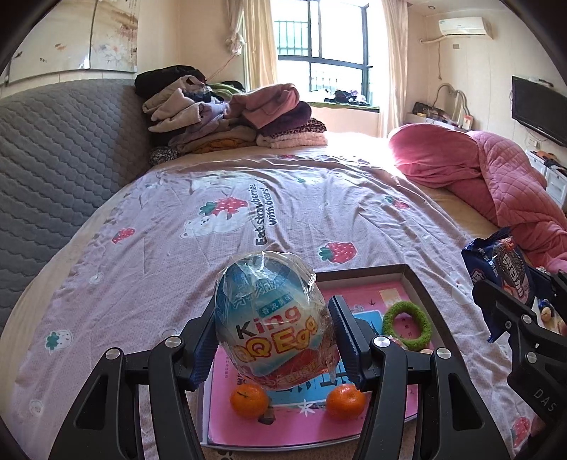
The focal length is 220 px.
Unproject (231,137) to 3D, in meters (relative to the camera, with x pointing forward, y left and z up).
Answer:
(1.038, 0.257, 0.552)

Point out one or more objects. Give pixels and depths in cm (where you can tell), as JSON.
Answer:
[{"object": "bed", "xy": [212, 219], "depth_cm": 47.2}, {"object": "tray", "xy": [413, 282], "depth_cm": 29.6}, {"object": "green ring", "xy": [408, 325]}]

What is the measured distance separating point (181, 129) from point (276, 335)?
3.982 ft

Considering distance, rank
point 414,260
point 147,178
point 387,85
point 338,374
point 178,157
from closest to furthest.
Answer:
point 338,374 < point 414,260 < point 147,178 < point 178,157 < point 387,85

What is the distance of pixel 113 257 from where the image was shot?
0.369 m

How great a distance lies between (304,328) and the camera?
0.258ft

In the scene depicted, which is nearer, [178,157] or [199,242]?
[199,242]

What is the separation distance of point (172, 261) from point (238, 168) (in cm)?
47.3

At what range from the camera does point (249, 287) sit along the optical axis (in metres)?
0.083

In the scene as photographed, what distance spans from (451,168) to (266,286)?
2.728 ft

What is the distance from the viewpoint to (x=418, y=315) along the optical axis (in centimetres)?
24.3

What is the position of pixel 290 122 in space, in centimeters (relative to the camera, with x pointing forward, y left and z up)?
(98.3, -5.0, 60.7)

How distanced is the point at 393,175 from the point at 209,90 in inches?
47.71

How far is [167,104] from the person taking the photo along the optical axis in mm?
868

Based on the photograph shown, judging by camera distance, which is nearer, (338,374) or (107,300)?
(338,374)

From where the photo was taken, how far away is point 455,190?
1.951 ft

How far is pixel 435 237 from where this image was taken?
41.3 centimetres

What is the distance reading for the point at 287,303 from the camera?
0.081m
